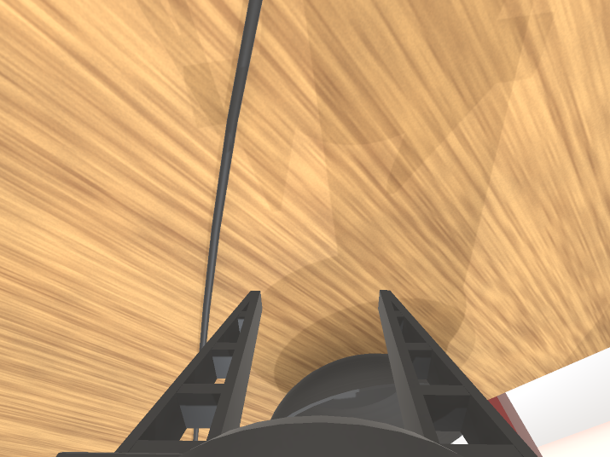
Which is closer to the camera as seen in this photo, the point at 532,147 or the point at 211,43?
the point at 211,43

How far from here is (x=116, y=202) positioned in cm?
12.5

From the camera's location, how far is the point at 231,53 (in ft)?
0.325

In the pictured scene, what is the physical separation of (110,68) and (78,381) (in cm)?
17.6

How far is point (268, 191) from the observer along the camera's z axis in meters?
0.129

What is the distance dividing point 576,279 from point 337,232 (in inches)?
5.63

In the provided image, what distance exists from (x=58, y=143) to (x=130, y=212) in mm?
31

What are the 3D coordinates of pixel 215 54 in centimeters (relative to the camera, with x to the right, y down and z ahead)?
(-2.6, -5.0, 9.9)

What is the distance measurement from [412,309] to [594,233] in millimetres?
94

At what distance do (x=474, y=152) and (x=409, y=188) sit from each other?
27 mm

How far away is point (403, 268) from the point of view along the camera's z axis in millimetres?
165

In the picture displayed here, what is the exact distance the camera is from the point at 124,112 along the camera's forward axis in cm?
10.6

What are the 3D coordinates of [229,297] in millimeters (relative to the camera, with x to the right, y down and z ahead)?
(-36, 33, 163)

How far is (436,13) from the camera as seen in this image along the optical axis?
0.099 m

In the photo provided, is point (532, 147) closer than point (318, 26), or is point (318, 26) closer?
point (318, 26)

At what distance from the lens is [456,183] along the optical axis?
137 mm

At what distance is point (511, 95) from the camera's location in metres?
0.117

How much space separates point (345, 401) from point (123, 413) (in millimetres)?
146

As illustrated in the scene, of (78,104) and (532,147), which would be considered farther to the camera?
(532,147)

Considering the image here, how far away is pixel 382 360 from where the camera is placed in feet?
0.585

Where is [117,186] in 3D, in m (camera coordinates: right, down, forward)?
(-0.066, -0.015, 0.121)
